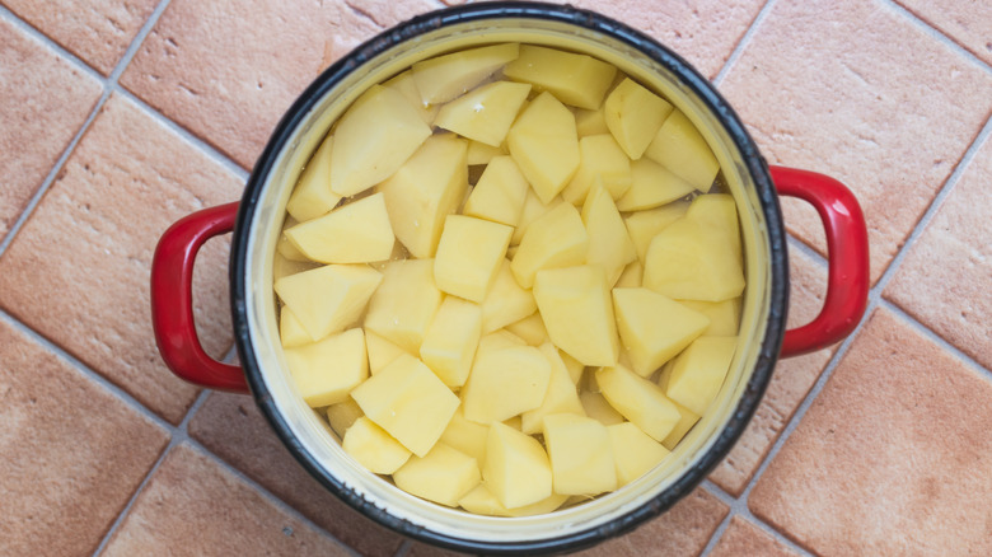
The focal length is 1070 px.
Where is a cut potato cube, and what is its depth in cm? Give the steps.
Location: (426, 192)
Edges: (406, 247), (450, 135)
Size in pixels = √((450 − 406)² + (247 − 135)²) = 120 px
Real size ≈ 5.5 cm
Distance from the camera = focal length × real size / size in pixels = 1070 × 5.5 / 120 = 49.0 cm
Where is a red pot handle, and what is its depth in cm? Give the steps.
Location: (182, 299)
Edges: (185, 218), (195, 383)
Size in pixels = √((195 − 185)² + (383 − 218)²) = 165 px
Real size ≈ 7.1 cm
Distance from the camera = focal length × real size / size in pixels = 1070 × 7.1 / 165 = 46.0 cm
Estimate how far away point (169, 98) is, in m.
0.58
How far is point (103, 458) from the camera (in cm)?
58.6
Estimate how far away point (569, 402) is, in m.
0.49
